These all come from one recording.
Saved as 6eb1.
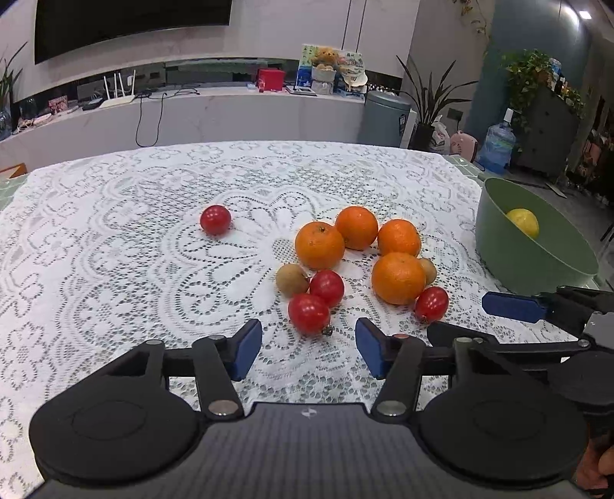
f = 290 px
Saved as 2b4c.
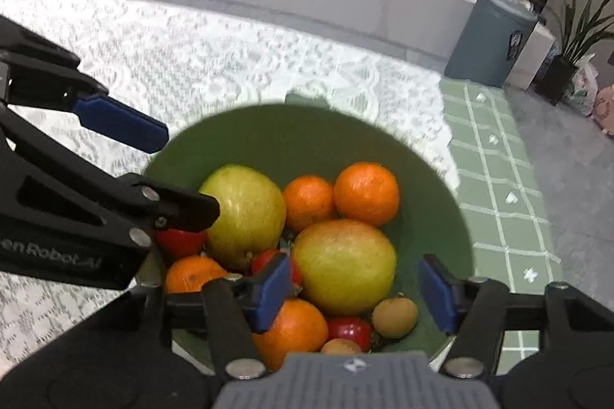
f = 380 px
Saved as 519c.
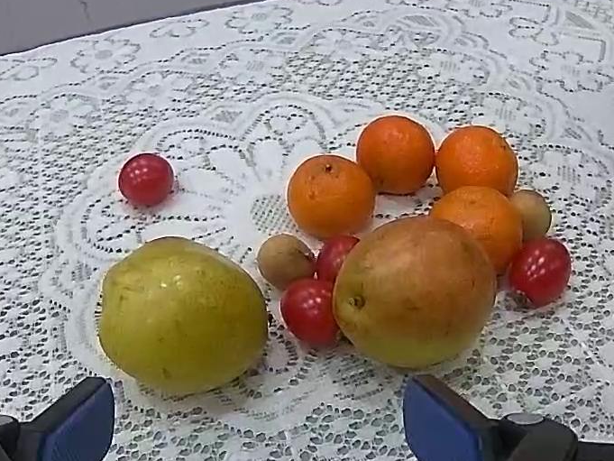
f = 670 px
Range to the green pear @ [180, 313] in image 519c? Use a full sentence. In camera coordinates, the green pear @ [180, 313] in image 519c has a depth of 25.7 cm.
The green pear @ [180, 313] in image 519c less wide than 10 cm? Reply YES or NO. YES
